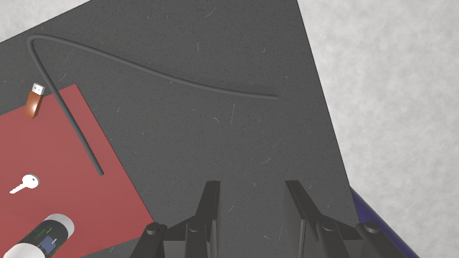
gap between jaw tips and the plug at 34,101, in inches? Tell me briefly.

It measures 13.6 inches.

What lateral offset do the fingertips have to make up to be aligned with the key at 27,183, in inches? Tell me briefly.

12.6 inches left, more or less.

What forward advance puts the fingertips level with the bottle at 44,239, in inches? Tell me briefly.

About 6.4 inches along the axis.

